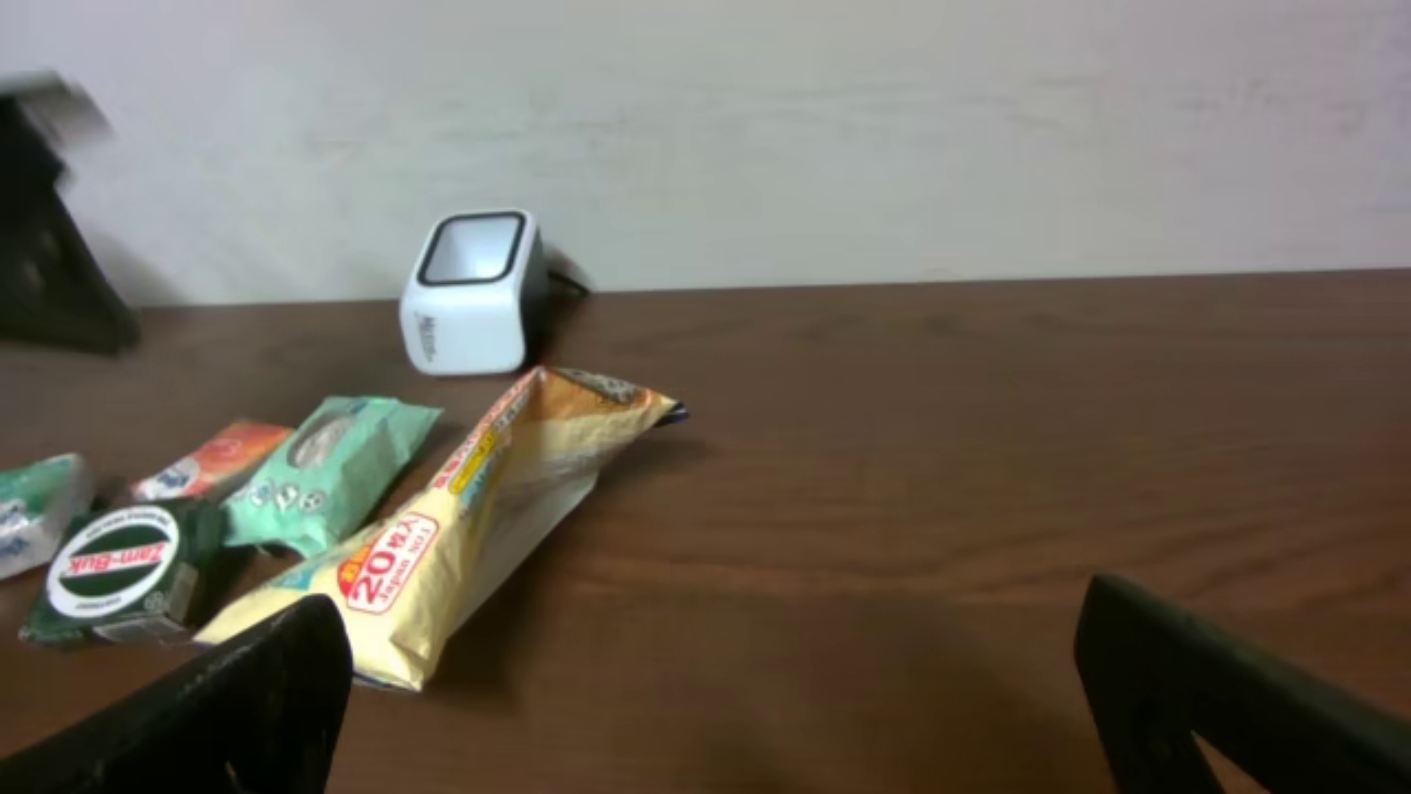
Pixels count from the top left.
Operator: Tell me how wide the teal packet at (300,506) is. [cm]
Robot: Maybe 5.9 centimeters.
Operator: From end to end, how long is the teal packet at (300,506) in cm?
Robot: I'd say 10.3 centimeters.
Operator: How far off is the yellow snack bag from whoever took this picture in cm?
Robot: Depth: 24.8 centimeters.
